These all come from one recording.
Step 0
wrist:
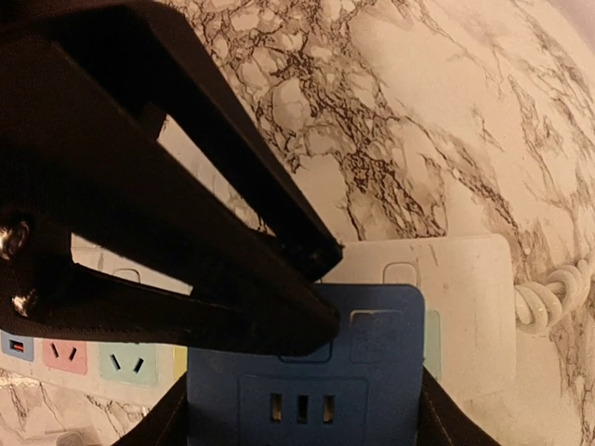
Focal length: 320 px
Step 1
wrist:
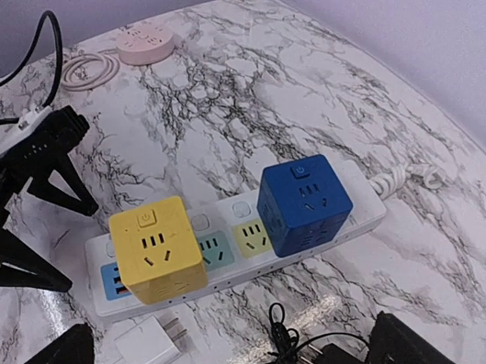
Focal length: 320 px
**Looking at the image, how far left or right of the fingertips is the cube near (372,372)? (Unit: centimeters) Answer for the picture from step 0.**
right: 1.9 cm

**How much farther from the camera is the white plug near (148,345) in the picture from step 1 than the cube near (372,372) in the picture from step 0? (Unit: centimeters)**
16.0 cm

